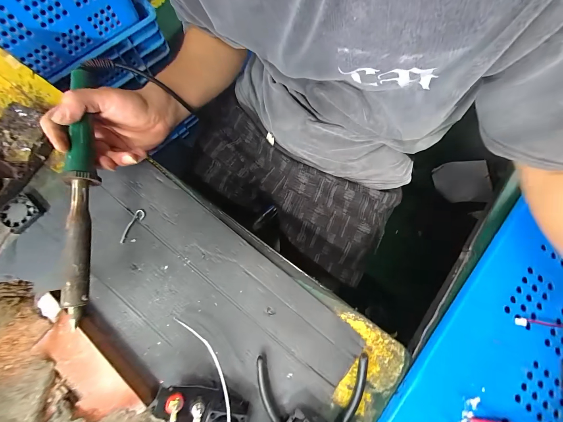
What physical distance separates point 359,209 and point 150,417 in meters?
0.386

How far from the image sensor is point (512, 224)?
0.309 metres

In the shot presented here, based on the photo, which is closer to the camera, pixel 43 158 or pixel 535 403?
pixel 535 403

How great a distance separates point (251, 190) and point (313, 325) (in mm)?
271

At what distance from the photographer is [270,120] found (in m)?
0.397

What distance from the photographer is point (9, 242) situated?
296 millimetres

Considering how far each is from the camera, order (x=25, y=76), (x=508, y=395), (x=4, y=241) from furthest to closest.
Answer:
(x=25, y=76), (x=4, y=241), (x=508, y=395)

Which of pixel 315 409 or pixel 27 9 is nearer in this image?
pixel 315 409

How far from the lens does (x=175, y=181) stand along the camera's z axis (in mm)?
322

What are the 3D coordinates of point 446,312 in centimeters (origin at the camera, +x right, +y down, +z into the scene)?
(20.3, 12.5, 29.2)

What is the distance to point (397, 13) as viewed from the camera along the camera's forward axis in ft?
0.498

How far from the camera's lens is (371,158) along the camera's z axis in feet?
1.304

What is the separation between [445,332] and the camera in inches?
11.08

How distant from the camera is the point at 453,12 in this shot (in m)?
0.136

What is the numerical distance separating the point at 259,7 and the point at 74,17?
491mm

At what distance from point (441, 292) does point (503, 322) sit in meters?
0.066

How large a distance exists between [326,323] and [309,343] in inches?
1.19

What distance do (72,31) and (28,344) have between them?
569mm

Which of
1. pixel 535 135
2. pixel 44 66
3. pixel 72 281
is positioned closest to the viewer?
pixel 535 135

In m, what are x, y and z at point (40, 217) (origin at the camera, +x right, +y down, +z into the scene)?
(-0.304, 0.009, 0.299)

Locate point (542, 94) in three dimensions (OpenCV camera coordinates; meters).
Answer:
(0.172, -0.076, 0.156)

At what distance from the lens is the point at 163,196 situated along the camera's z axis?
0.316 metres

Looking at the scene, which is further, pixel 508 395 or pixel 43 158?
pixel 43 158
